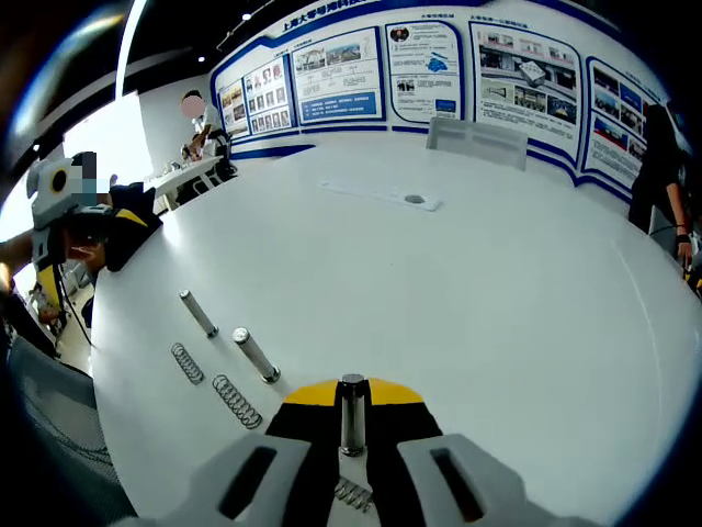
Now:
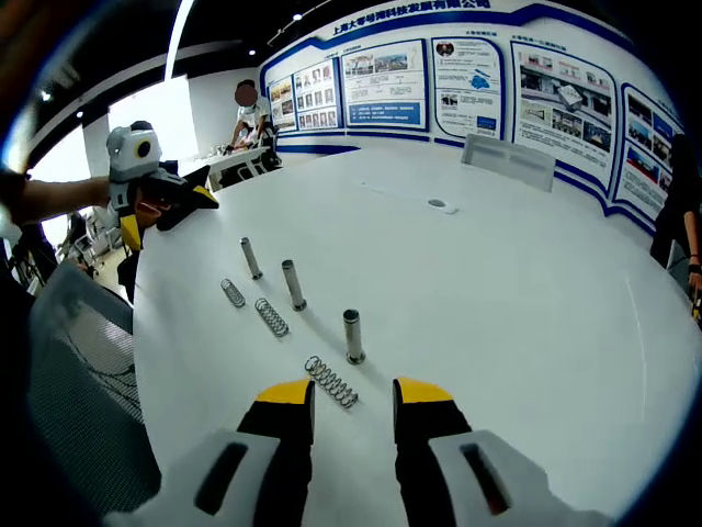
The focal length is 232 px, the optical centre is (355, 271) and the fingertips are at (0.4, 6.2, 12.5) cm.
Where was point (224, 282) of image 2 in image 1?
[173, 347]
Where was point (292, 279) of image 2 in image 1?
[250, 346]
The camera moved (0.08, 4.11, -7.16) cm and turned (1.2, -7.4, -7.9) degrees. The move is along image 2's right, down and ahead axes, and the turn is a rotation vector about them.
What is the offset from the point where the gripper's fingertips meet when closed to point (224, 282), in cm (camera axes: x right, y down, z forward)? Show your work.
Match in image 1: (173, 347)
Lens distortion: too large to triangulate
Depth ≈ 26.7 cm
Right of the camera ≈ -17.0 cm
Down from the camera ≈ 1.4 cm
Offset = (right, down, depth) − fingertips = (-17.0, 1.4, 26.7) − (0.4, 6.2, 12.5) = (-17.4, -4.8, 14.2) cm
Between the fingers? no
